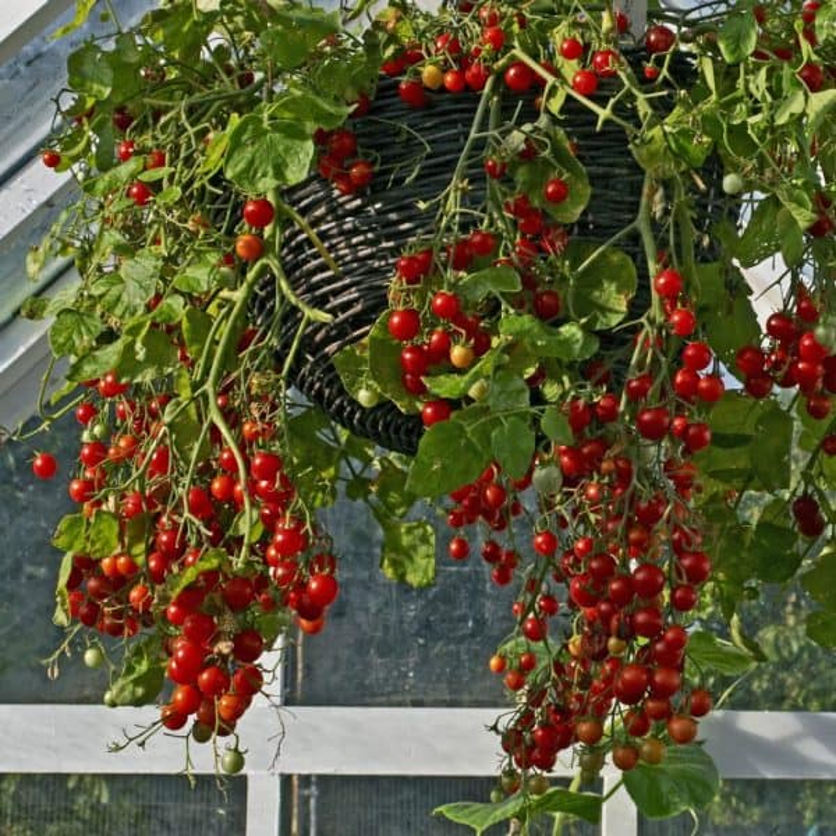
Guess the length of the cluster of tomatoes at <601, 566>.
A: 0.35 meters B: 0.67 meters
A
Could you tell me the width of the cluster of tomatoes at <601, 566>?
A: 0.17 meters B: 0.12 meters
A
how long the green leaf at <523, 808> is?
A: 0.58 meters B: 0.26 meters C: 0.12 meters D: 0.05 meters
C
